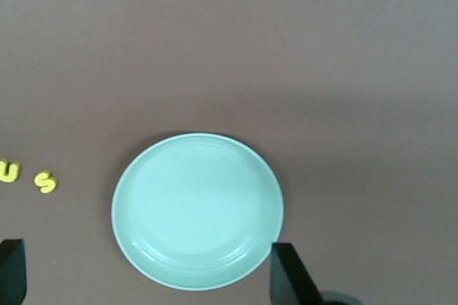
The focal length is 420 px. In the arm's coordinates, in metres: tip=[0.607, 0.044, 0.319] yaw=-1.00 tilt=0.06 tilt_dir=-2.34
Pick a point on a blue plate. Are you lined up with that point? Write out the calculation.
Blue plate: at (199, 210)
Where the gripper would land: (163, 103)
Error right in the image ≈ 0.042 m
Error up in the image ≈ -0.132 m
Image right, in the arm's axes = (cos(yaw), sin(yaw)) = (cos(-1.00), sin(-1.00)) = (0.540, -0.841)
Image up, in the arm's axes = (-sin(yaw), cos(yaw)) = (0.841, 0.540)
Move = error right · image right + error up · image up = 0.042 · (0.540, -0.841) + (-0.132) · (0.841, 0.540) = (-0.088, -0.107) m
Target = tip + move = (0.607, 0.044) + (-0.088, -0.107) = (0.519, -0.063) m
Distance to move = √((-0.088)² + (-0.107)²) = 0.139 m
Lined up (within 0.02 m)? 0.139 ≥ 0.02, so no
